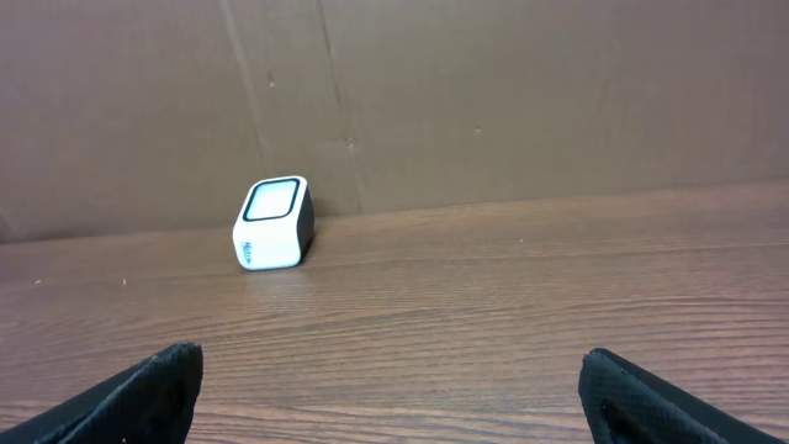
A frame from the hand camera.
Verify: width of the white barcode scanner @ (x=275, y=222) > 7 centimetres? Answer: yes
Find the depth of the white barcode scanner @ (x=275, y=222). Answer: 52.4 centimetres
